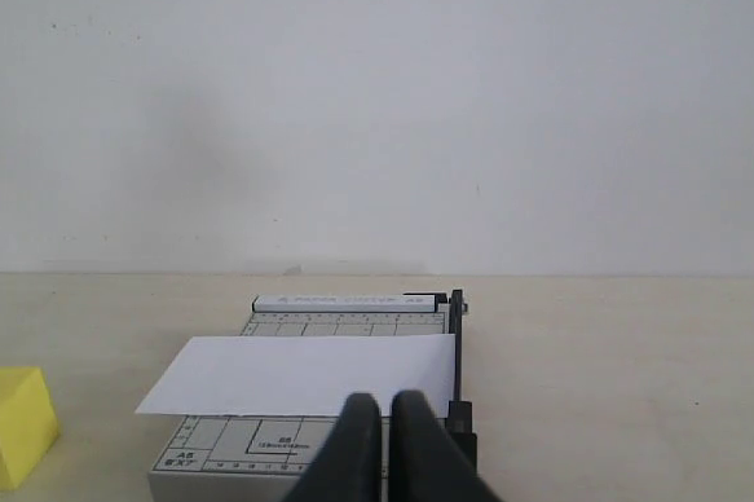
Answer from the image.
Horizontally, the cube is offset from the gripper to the left.
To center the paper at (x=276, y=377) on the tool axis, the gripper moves 7.9 cm left and 17.0 cm down.
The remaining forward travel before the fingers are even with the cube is 26.8 cm.
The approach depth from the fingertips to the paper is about 31.3 cm.
